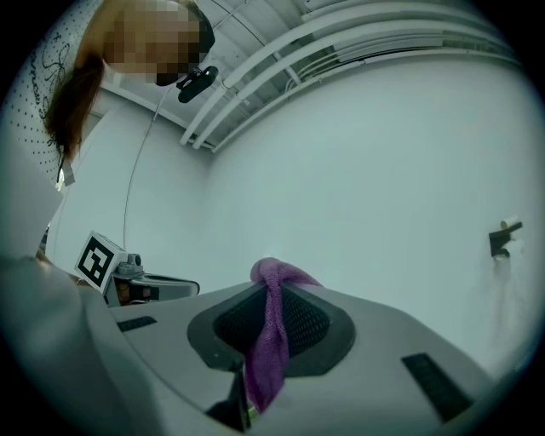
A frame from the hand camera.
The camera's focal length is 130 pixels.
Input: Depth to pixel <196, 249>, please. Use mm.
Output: About 1272 millimeters
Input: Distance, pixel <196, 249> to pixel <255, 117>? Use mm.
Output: About 1524 millimeters
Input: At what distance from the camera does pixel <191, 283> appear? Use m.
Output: About 0.175 meters
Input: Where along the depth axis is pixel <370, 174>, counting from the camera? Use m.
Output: About 0.488 meters
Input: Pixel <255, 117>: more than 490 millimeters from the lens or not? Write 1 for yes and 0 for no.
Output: 1
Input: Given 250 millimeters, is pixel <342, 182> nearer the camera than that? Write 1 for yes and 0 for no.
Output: 0
